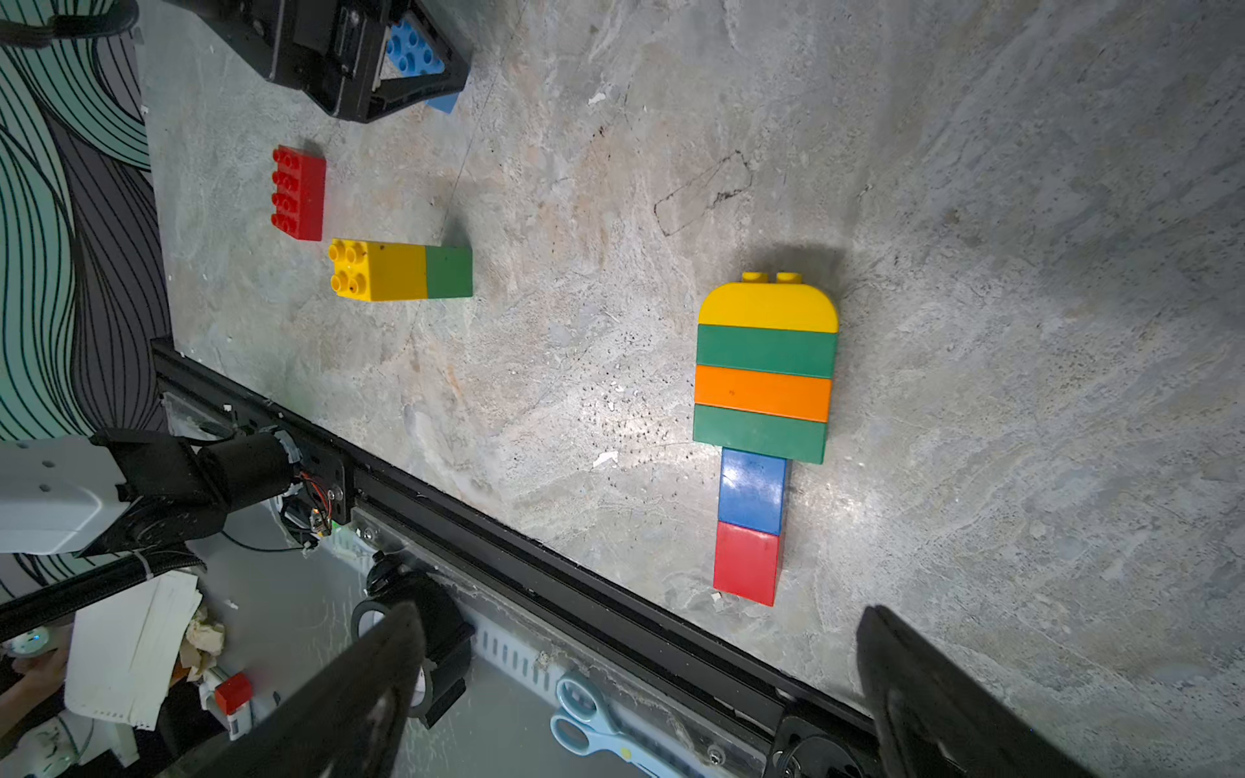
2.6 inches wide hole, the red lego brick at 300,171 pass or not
yes
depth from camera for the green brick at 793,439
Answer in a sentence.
Looking through the camera, the green brick at 793,439 is about 8.2 inches away.
